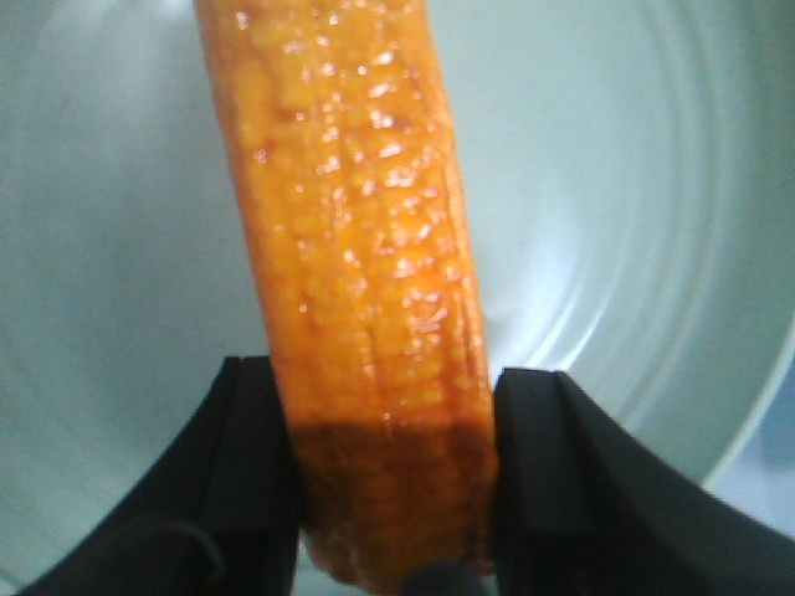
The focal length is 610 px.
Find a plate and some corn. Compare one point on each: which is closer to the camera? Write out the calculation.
Plate: pixel (627, 127), depth ≈ 14.3 cm
Corn: pixel (332, 108), depth ≈ 8.4 cm
Compare the depths: 8.4 < 14.3
Closer: corn
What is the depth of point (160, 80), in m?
0.13
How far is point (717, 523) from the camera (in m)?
0.07
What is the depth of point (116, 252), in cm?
13.3
